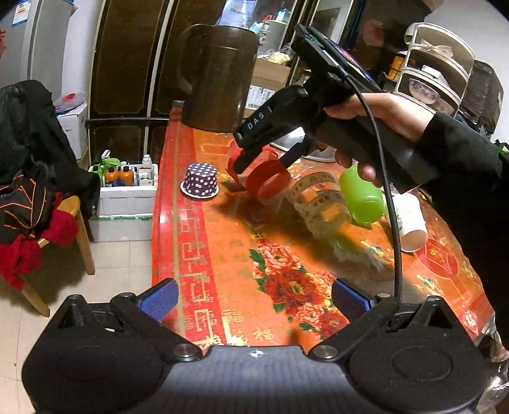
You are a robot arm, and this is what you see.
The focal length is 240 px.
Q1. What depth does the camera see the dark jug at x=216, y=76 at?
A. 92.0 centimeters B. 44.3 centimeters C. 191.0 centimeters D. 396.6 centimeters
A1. B. 44.3 centimeters

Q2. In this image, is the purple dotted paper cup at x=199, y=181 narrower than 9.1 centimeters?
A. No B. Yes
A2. B. Yes

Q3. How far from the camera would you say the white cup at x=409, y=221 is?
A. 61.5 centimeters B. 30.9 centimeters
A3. B. 30.9 centimeters

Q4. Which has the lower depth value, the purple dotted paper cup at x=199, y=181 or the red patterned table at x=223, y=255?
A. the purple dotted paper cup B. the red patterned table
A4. B. the red patterned table

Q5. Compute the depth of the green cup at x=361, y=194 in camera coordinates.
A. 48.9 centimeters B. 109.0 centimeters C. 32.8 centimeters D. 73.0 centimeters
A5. C. 32.8 centimeters

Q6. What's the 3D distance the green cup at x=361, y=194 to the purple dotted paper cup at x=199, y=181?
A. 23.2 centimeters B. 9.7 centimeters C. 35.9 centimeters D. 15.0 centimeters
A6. A. 23.2 centimeters

